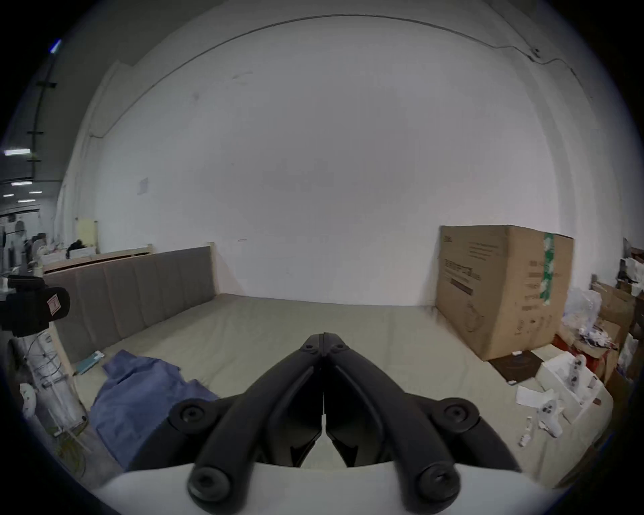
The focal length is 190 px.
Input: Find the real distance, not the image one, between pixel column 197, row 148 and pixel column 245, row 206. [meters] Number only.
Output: 0.742
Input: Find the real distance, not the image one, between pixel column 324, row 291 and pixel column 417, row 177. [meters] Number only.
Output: 0.894
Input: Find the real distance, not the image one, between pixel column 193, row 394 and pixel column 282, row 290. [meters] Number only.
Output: 0.875
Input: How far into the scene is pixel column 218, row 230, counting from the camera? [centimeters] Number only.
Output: 123.5
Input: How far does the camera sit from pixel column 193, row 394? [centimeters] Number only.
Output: 36.2
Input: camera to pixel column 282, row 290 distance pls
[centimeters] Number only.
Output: 121.4
